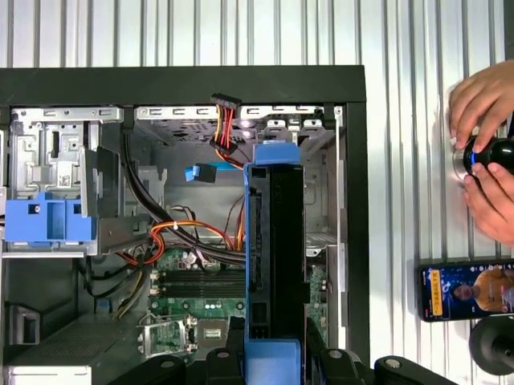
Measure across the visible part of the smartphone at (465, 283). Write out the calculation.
Actual size: about 7.9 cm
Endpoints: (464, 262), (467, 319)
Size in the image = sqrt((467 - 464)^2 + (319 - 262)^2) = 57 px
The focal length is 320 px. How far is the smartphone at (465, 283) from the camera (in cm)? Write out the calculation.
Depth = focal length * actual size / size in the image = 320 * 7.9 / 57 = 44.4 cm
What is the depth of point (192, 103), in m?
0.29
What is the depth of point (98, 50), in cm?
46.9
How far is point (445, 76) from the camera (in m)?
0.47
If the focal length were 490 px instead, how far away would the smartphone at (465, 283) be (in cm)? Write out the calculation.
Depth = focal length * actual size / size in the image = 490 * 7.9 / 57 = 67.9 cm
